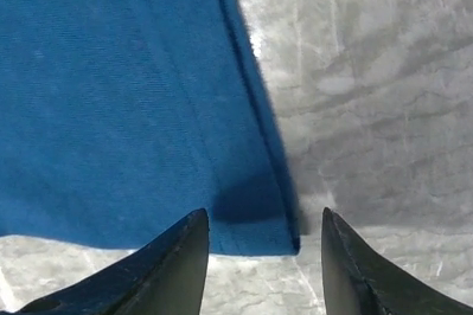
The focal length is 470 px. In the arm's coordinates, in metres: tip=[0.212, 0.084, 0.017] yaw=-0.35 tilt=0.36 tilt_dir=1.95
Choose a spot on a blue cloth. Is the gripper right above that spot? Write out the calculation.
Blue cloth: pixel (78, 98)
Where the gripper would land: (269, 206)
Offset right in the image ≈ -0.061 m
Offset up in the image ≈ 0.034 m
Image right, in the arm's axes = (cos(yaw), sin(yaw)) = (cos(-0.35), sin(-0.35)) = (0.939, -0.343)
Image up, in the arm's axes = (-sin(yaw), cos(yaw)) = (0.343, 0.939)
Move = offset right · image right + offset up · image up = -0.061 · (0.939, -0.343) + 0.034 · (0.343, 0.939) = (-0.046, 0.053) m
New position = tip + move = (0.212, 0.084) + (-0.046, 0.053) = (0.166, 0.137) m
Length of the move = √((-0.046)² + 0.053²) = 0.070 m
Lined up (within 0.02 m)? 0.070 ≥ 0.02, so no
